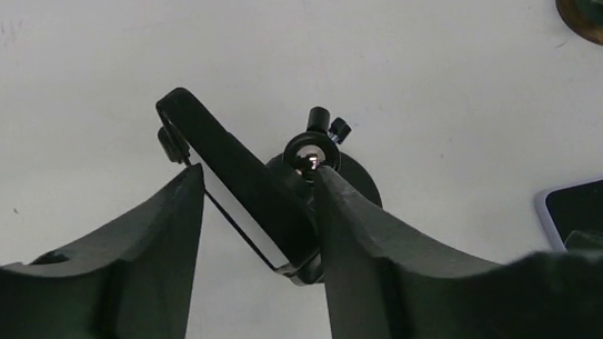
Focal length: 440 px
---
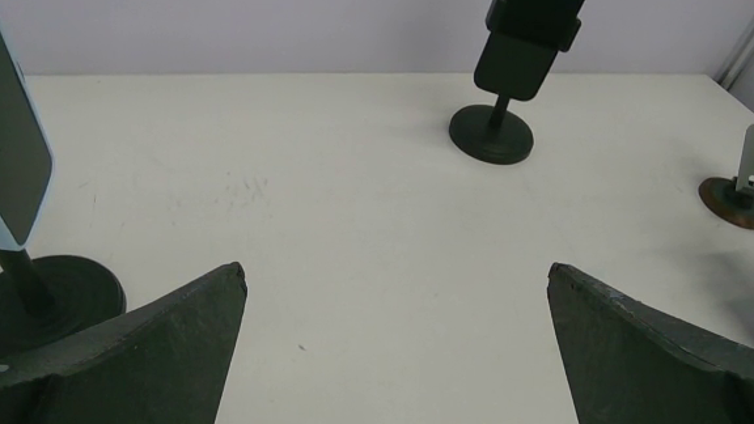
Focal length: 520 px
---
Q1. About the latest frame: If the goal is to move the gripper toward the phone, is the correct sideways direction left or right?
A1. right

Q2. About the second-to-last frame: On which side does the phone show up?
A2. right

